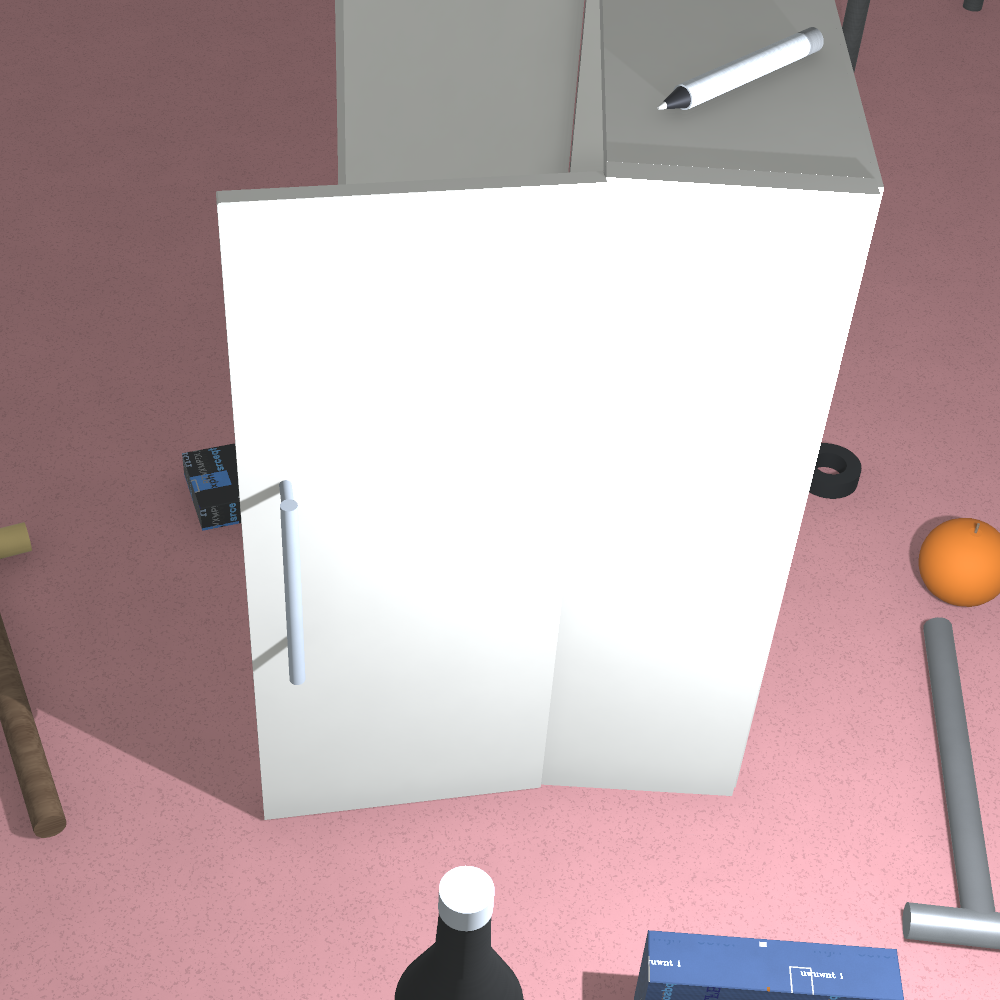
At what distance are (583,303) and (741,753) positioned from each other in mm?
452

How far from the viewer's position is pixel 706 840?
126.0 cm

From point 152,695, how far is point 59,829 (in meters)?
0.149

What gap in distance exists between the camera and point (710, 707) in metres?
1.221

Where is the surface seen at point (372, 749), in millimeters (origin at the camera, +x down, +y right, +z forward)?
(188, -96, 1214)

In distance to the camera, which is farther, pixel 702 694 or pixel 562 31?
pixel 562 31

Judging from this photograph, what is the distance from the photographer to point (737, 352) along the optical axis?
99.3 centimetres

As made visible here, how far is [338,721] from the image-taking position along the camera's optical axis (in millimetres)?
1185

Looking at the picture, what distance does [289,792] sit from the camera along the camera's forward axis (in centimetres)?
123.1

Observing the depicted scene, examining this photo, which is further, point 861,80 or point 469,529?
point 861,80

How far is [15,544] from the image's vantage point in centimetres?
143.2

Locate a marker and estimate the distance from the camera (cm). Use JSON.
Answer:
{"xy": [744, 70], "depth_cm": 98.9}

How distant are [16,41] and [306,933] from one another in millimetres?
1434

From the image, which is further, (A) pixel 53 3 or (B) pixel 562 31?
(A) pixel 53 3

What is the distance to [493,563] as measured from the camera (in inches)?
43.37

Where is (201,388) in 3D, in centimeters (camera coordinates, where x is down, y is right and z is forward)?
(-11.3, -30.3, 163.6)

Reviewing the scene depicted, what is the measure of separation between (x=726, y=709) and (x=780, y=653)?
0.204 meters

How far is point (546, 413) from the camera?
1.018 meters
